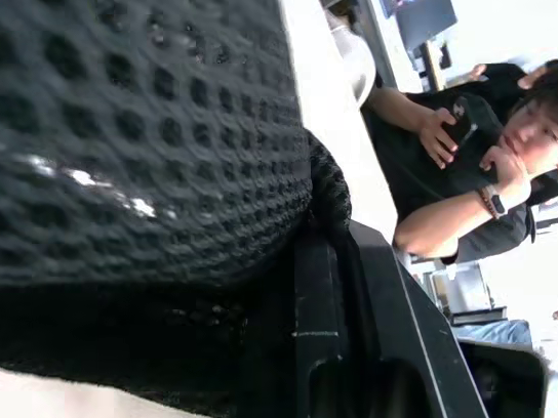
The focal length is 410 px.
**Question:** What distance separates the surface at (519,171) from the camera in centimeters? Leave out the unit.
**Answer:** 80.5

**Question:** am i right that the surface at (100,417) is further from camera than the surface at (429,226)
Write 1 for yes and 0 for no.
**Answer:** 0

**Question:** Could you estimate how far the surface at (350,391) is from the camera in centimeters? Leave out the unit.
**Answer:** 6.1

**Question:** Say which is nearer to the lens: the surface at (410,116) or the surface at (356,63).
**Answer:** surface at (356,63)

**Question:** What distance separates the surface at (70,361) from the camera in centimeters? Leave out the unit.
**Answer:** 7.3

